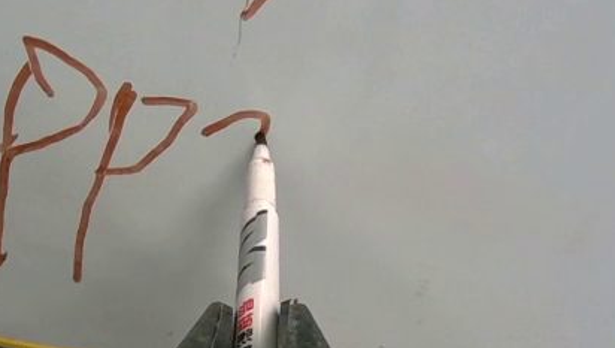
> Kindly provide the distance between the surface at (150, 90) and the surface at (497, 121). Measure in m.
About 0.107 m.
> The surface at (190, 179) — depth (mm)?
About 204 mm.
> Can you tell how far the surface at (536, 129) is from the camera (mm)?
About 209 mm.
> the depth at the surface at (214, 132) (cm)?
About 19.7 cm.
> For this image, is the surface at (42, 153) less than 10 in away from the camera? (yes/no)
Yes.
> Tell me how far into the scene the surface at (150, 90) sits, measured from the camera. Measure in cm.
About 18.9 cm.
